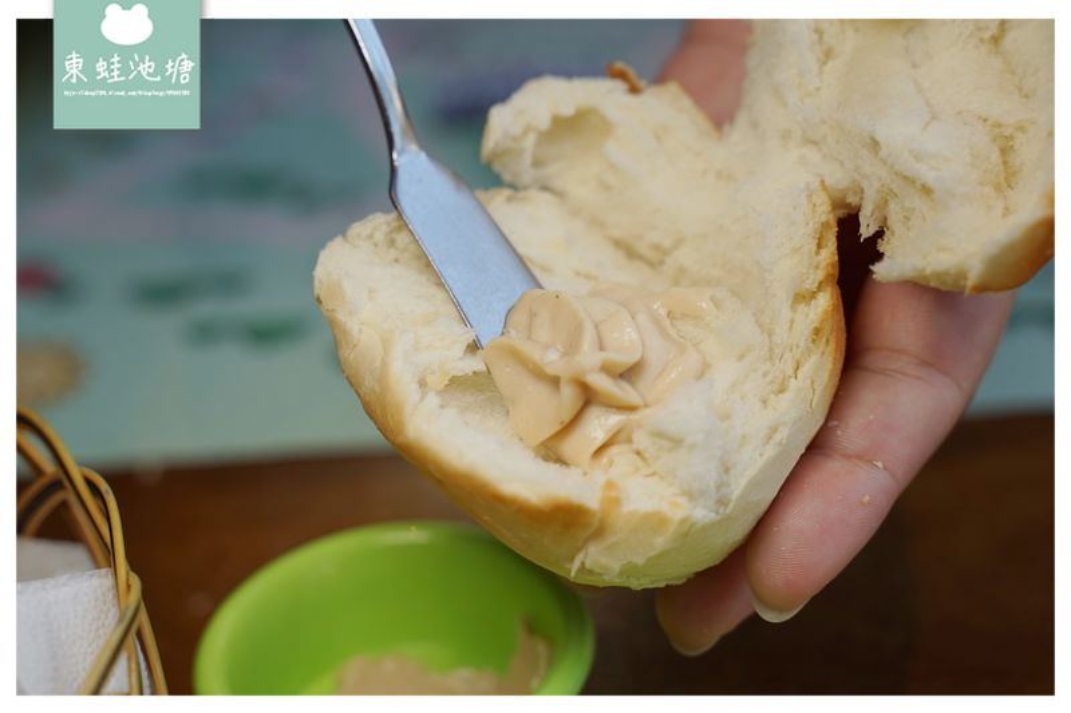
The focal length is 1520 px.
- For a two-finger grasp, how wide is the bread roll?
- 8.2 cm
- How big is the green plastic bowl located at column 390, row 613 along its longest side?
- 8.3 cm
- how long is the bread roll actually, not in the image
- 14.6 cm
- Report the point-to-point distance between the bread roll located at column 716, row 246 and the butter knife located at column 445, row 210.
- 5.7 cm
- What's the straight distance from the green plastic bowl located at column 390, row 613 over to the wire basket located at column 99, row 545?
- 7.0 cm
